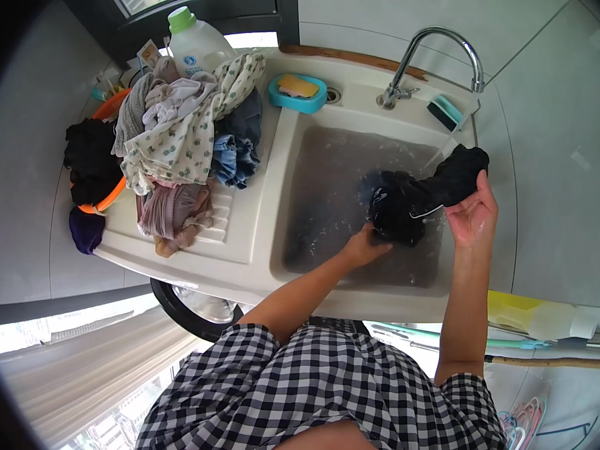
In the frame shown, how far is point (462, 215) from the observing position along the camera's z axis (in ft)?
0.890

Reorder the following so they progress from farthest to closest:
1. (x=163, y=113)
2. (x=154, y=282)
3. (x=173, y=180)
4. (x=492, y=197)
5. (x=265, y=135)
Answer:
(x=154, y=282), (x=265, y=135), (x=173, y=180), (x=163, y=113), (x=492, y=197)

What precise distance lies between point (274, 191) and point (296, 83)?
0.283 metres

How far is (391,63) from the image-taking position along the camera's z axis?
1.440 feet

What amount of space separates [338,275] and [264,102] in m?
0.446

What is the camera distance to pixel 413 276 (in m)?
0.507

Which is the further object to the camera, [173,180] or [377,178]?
[377,178]

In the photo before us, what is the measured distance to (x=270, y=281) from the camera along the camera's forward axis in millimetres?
471

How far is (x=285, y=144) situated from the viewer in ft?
1.655

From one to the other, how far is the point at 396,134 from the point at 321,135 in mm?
200

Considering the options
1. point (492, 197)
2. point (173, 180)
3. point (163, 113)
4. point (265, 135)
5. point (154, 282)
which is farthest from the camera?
point (154, 282)

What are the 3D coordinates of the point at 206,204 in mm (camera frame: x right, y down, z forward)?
(-211, -45, 487)

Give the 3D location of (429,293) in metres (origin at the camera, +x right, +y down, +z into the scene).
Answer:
(0.304, 0.165, 0.469)

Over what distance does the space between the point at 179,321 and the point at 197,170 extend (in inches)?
21.69

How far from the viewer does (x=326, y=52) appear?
1.463 ft

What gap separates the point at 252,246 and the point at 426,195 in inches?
13.83

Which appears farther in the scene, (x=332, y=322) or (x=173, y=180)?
(x=332, y=322)

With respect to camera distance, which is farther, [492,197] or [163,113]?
[163,113]

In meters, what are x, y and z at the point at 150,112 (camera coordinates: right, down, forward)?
(-0.298, -0.216, 0.339)

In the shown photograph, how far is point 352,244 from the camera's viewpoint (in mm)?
468

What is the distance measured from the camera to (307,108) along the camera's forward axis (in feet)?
1.625

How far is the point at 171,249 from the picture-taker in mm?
467

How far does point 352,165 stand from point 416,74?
30.9 cm
